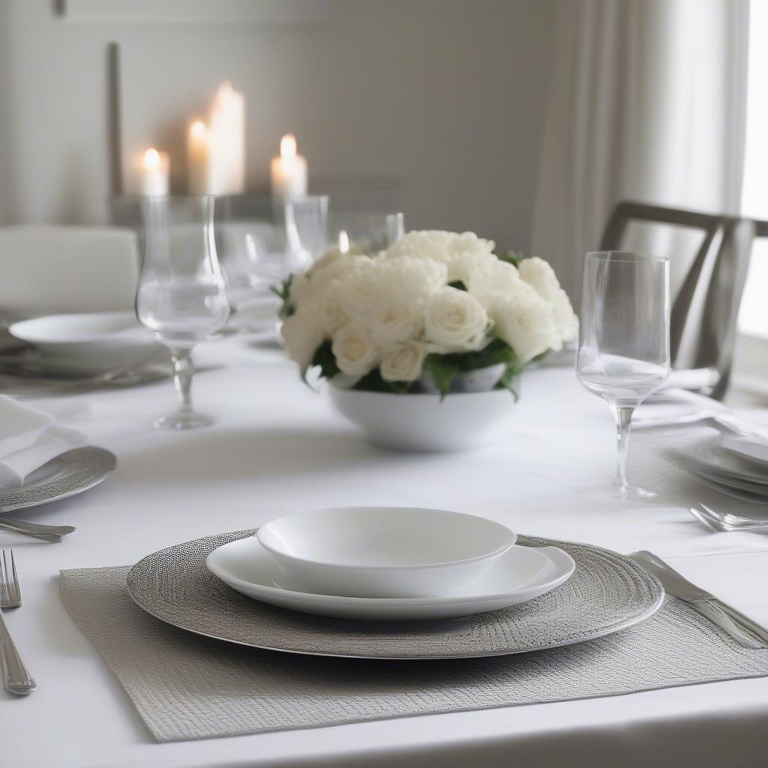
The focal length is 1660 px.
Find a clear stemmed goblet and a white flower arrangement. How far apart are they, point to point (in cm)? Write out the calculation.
Clear stemmed goblet: pixel (625, 339), depth ≈ 144.1 cm
White flower arrangement: pixel (424, 314), depth ≈ 152.5 cm
Gap across the image ≈ 17.3 cm
Depth gap = 152.5 − 144.1 = 8.4 cm
Distance = √(gap across the image² + depth gap²) = √(17.3² + 8.4²) = 19.2 cm
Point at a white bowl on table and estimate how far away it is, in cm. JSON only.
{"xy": [385, 550], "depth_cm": 121.5}
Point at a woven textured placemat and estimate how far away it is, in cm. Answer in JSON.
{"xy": [481, 634], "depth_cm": 108.5}
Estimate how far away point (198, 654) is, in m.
1.082
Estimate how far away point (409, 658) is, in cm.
104.0
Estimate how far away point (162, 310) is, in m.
1.665
